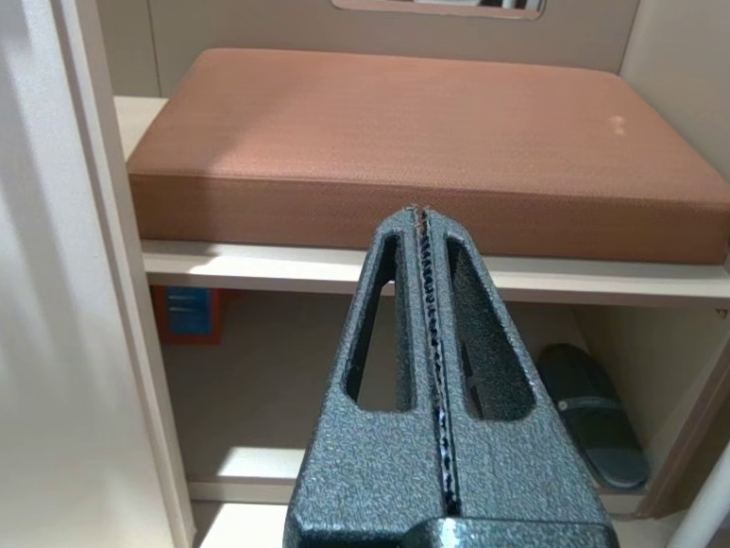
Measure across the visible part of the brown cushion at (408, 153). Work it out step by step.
True span: about 67.2 cm
Edges: (141, 141), (711, 167)
Span in pixels = sqrt((711 - 141)^2 + (167 - 141)^2) = 571 px
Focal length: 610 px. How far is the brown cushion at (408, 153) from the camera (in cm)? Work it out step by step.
Depth = focal length * true span / span in pixels = 610 * 67.2 / 571 = 71.8 cm
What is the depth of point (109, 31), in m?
0.997
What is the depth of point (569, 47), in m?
1.002
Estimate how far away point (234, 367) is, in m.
1.030
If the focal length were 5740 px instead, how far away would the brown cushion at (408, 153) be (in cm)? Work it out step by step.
Depth = focal length * true span / span in pixels = 5740 * 67.2 / 571 = 675.5 cm
